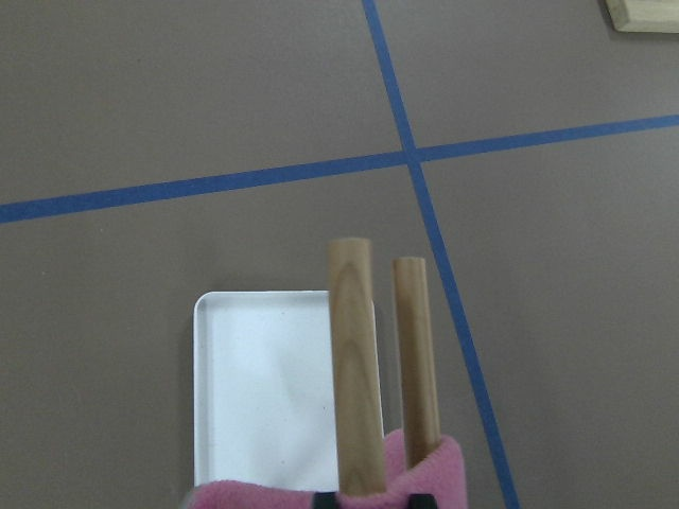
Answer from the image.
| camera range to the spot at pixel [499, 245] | 35.0 cm |
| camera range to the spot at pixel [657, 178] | 41.3 cm |
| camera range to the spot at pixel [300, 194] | 31.0 cm |
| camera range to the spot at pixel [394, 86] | 34.6 cm |
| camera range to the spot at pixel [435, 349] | 32.0 cm |
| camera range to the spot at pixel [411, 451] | 19.0 cm |
